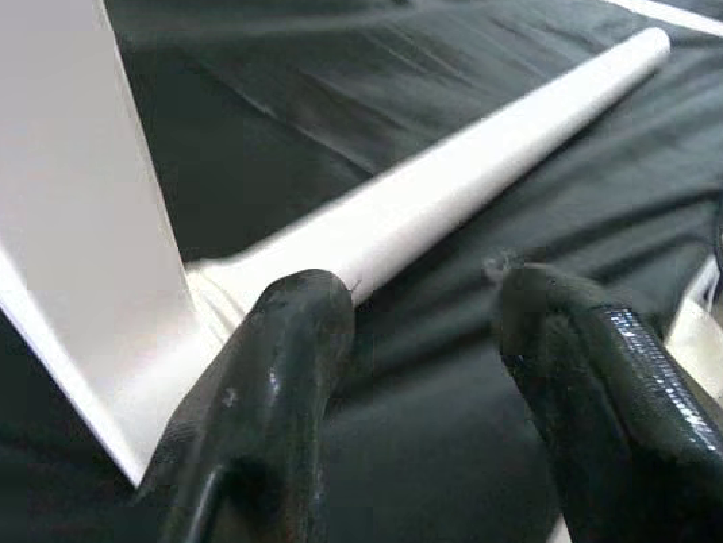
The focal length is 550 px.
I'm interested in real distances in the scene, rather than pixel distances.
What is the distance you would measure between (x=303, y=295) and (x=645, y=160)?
282 millimetres

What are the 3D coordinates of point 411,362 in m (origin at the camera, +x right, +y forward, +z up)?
(0.018, 0.196, -0.033)

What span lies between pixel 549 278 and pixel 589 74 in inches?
11.77

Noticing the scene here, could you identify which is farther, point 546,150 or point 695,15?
point 695,15

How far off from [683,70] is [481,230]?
25.6cm

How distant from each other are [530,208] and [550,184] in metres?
0.025

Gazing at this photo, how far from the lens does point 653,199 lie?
0.907ft

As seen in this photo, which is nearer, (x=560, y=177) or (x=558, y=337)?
(x=558, y=337)

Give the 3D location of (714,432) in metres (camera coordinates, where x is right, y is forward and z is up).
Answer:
(0.037, 0.056, -0.017)

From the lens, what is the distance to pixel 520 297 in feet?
0.291

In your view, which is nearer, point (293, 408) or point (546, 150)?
point (293, 408)

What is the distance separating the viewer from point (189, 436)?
0.200 ft

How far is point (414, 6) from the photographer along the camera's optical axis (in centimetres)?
44.7

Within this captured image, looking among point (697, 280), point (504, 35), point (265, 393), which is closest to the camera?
point (265, 393)

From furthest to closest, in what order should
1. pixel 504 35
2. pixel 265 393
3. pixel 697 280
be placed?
1. pixel 504 35
2. pixel 697 280
3. pixel 265 393

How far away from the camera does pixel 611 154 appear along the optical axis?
0.305 m

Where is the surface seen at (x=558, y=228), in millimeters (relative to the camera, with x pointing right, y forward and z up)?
(94, 259, 20)

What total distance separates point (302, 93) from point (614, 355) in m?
0.299

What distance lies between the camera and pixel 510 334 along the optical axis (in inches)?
3.63

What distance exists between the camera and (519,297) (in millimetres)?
89

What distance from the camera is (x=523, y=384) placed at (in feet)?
0.291

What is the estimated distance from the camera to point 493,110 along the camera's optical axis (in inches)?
13.06

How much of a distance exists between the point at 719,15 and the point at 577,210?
35.4 centimetres
